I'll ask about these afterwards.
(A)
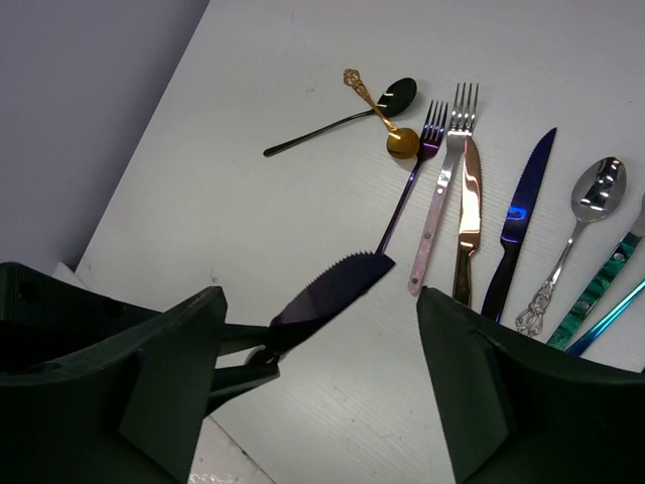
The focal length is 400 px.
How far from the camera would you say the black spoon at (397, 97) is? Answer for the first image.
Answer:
42.3 cm, roughly.
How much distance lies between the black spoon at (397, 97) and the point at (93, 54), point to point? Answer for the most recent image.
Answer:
About 46.6 cm.
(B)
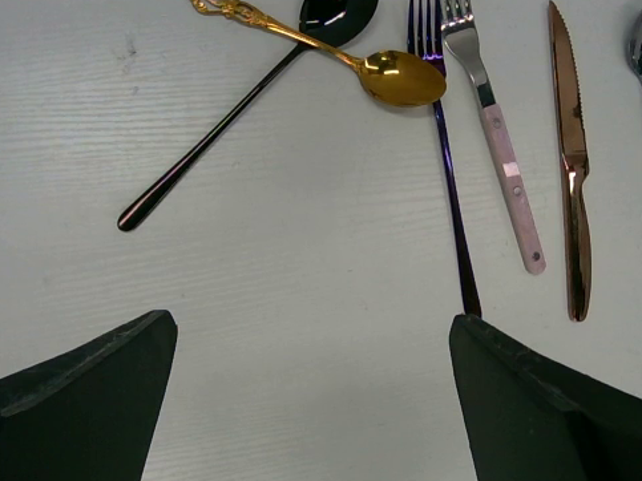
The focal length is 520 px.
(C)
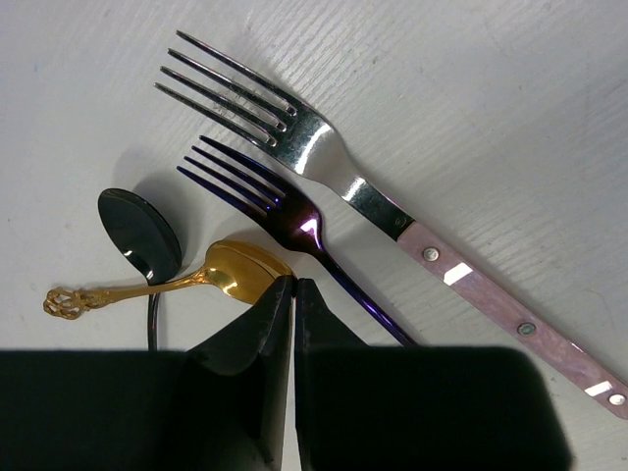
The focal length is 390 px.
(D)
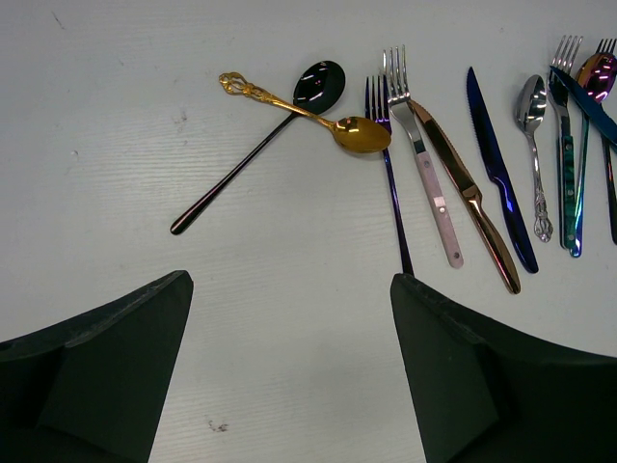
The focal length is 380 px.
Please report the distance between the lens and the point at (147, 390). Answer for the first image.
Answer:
It's roughly 8.6 cm from the lens.
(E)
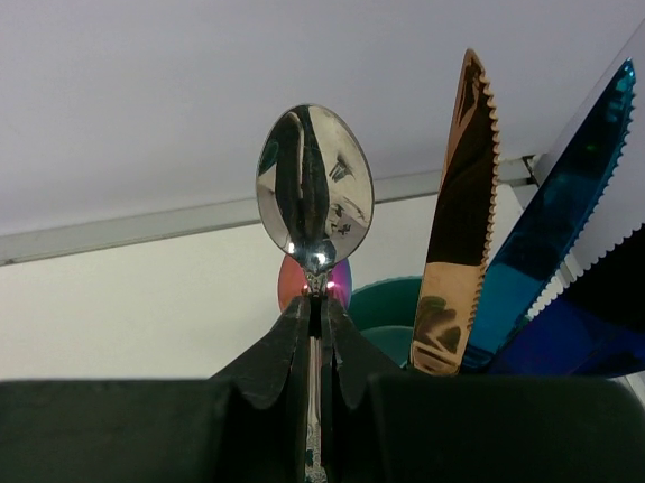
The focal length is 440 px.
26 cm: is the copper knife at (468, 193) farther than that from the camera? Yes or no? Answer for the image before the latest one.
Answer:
yes
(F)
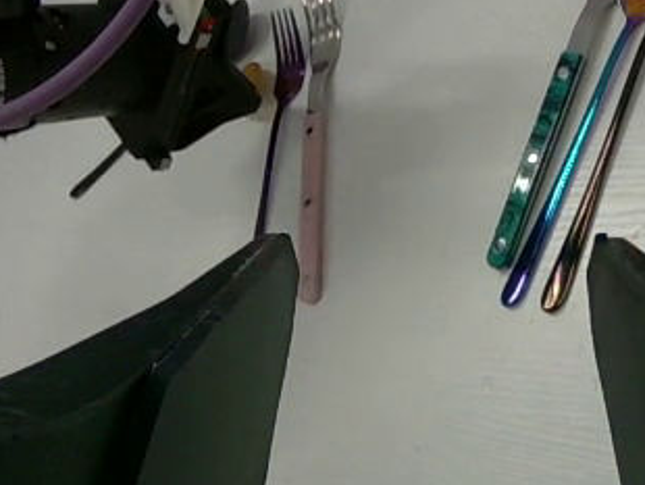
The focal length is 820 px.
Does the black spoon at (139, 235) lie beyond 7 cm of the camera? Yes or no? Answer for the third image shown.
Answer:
yes
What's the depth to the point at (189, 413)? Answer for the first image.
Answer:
11.1 cm.
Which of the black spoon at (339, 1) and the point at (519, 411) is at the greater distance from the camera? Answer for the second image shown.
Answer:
My answer is the black spoon at (339, 1).
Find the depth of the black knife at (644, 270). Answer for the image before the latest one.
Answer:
Estimated at 12.4 cm.
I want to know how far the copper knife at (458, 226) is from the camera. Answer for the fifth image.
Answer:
Somewhere near 12.6 cm.
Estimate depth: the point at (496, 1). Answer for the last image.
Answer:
About 44.3 cm.
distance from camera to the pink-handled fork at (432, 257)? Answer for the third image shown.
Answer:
14.0 cm, roughly.
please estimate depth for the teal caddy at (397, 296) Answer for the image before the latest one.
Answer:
It's 23.3 cm away.
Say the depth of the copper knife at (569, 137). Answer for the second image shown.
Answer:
I'd estimate 34.9 cm.
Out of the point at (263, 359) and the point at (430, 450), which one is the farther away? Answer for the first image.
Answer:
The point at (430, 450), by depth.
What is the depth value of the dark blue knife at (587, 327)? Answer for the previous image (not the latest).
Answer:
The camera is 13.8 cm from the dark blue knife at (587, 327).
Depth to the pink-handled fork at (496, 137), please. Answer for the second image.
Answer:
The depth is 33.5 cm.
